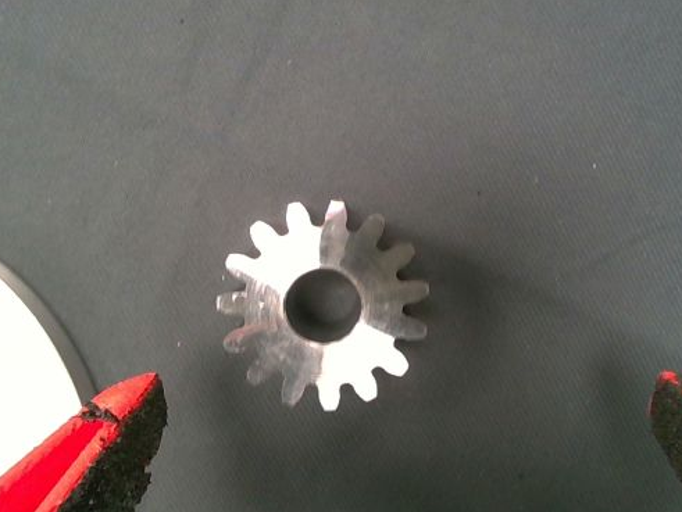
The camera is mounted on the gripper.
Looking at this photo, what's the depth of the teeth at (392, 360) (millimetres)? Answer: The camera is 124 millimetres from the teeth at (392, 360).
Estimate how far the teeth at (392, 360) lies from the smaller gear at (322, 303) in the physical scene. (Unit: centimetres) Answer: Straight line: 2 centimetres.
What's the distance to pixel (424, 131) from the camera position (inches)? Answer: 5 inches from the camera.
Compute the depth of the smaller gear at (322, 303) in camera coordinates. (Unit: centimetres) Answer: It's roughly 13 centimetres from the lens.
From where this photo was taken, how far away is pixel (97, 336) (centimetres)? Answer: Roughly 13 centimetres.
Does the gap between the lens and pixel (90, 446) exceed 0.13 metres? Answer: Nope
